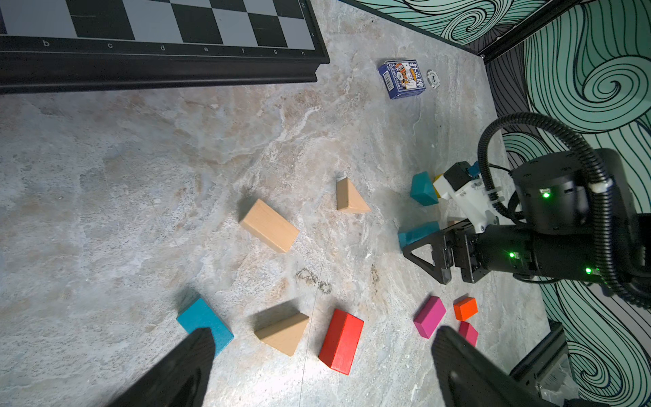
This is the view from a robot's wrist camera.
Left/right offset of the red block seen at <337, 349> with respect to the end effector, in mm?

Right by 19 mm.

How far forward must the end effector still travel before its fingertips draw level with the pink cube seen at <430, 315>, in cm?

~18.7 cm.

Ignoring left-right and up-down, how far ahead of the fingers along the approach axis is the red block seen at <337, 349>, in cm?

~10.4 cm.

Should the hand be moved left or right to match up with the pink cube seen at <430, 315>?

Right.

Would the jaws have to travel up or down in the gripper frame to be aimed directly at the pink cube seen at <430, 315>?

Down.

